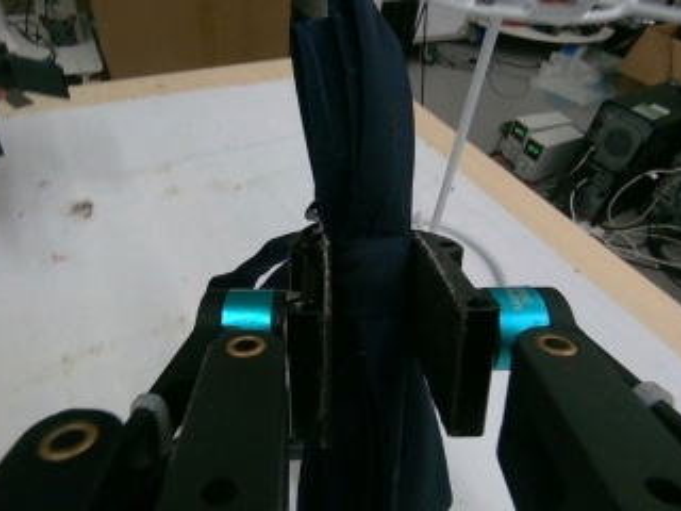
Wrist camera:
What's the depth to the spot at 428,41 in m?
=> 2.43 meters
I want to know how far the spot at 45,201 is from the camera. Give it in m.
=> 0.37 meters
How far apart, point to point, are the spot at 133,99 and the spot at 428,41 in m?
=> 2.23 meters
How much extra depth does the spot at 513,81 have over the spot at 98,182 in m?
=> 2.03 meters
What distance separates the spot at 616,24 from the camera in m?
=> 2.78 meters
